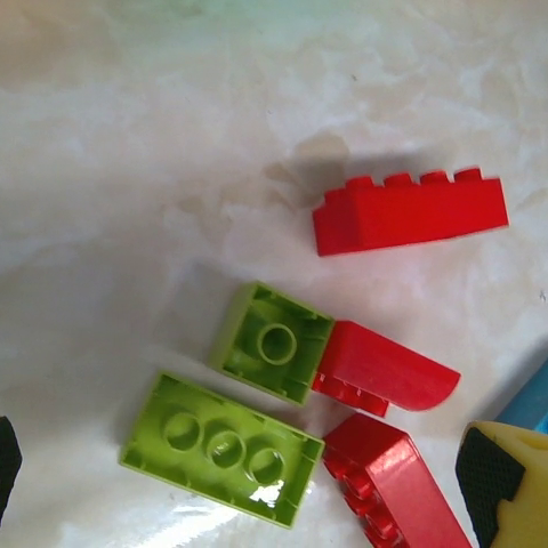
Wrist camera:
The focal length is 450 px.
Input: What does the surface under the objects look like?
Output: It is a pale, shiny surface with a beige marbled pattern.
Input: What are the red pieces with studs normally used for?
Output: Building toy structures
Input: In the wrist view, how should the gripper be shifted to sit in line with the long red studded brick at 412,210? (in inches) Answer in a sentence.
Output: Go 2.4 inches right and 1.0 inches up.
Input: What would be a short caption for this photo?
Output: Toy bricks scattered on a surface
